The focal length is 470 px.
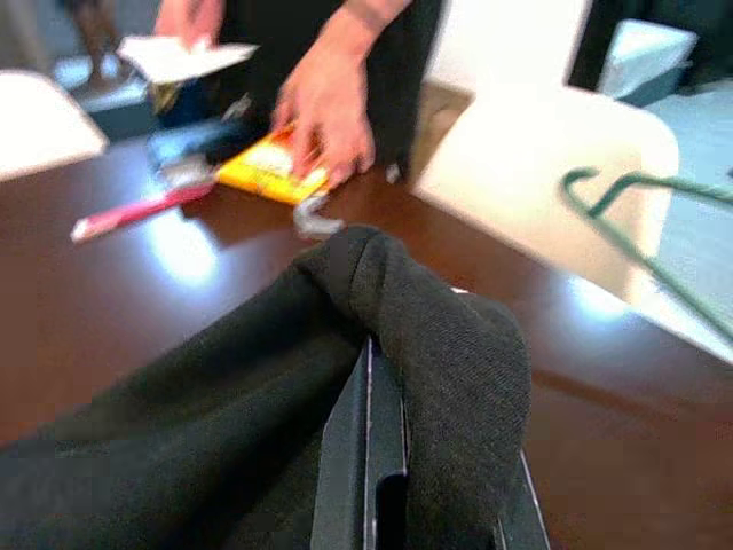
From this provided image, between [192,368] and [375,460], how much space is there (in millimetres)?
64

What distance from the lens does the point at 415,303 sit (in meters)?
0.084

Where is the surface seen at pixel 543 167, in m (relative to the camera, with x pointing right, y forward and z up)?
(0.201, 0.554, 0.127)

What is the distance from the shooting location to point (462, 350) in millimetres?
72

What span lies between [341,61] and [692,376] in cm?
45.1

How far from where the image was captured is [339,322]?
0.370 ft

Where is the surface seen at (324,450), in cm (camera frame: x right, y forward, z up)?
(-0.7, 6.8, -2.5)

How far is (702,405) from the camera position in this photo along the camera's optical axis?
0.294 metres

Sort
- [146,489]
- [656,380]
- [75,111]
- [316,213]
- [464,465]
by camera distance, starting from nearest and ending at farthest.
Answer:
1. [464,465]
2. [146,489]
3. [656,380]
4. [316,213]
5. [75,111]

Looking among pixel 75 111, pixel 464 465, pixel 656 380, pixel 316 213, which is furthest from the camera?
pixel 75 111

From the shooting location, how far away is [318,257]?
110 millimetres

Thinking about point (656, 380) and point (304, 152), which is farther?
point (304, 152)

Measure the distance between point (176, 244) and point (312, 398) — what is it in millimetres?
349

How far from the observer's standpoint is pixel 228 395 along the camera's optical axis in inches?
4.34

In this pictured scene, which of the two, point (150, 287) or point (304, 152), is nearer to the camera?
point (150, 287)

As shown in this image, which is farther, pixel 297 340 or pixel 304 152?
pixel 304 152

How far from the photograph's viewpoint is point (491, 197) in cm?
60.7

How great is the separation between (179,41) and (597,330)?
0.593 m

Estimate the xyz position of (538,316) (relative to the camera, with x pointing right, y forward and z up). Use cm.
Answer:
(12.3, 34.9, -3.0)

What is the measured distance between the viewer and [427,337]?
77mm

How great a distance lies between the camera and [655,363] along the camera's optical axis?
32.0 centimetres

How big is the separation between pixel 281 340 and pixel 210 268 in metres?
0.303

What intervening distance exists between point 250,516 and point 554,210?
20.35 inches
